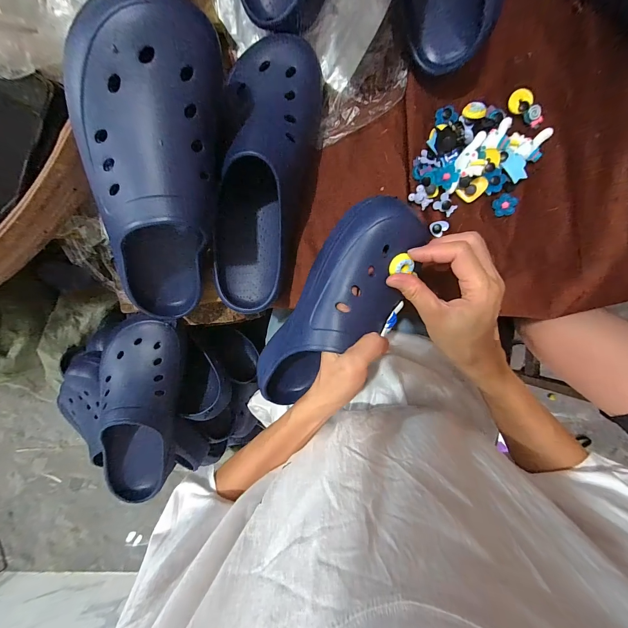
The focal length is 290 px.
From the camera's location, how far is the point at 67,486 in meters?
1.419

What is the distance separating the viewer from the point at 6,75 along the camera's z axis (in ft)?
0.868

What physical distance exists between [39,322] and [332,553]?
3.989 ft

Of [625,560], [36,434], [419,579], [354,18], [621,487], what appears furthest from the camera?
[36,434]

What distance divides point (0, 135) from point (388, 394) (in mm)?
548

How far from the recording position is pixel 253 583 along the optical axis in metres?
0.188

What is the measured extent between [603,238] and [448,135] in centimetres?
21.9

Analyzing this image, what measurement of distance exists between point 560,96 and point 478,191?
135 millimetres

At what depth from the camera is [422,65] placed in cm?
31.1

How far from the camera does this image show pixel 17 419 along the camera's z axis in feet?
4.350

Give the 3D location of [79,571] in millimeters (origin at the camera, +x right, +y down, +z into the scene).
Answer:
(-1218, 1340, 1503)

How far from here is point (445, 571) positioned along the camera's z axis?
0.549ft

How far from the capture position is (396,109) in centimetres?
33.8

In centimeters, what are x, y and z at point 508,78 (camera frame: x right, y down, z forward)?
(22.2, -26.9, 32.9)

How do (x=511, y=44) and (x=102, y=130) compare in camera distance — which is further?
(x=511, y=44)

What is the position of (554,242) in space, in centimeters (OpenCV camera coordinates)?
(28.7, -8.5, 34.5)

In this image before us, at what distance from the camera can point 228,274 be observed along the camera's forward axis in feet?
1.176

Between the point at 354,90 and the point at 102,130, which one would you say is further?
the point at 354,90

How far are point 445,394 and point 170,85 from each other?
0.439 meters

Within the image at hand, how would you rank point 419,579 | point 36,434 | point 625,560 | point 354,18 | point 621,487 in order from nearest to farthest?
1. point 419,579
2. point 625,560
3. point 621,487
4. point 354,18
5. point 36,434

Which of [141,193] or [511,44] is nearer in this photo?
[141,193]

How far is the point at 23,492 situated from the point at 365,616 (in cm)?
211.2

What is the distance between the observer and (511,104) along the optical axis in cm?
32.5
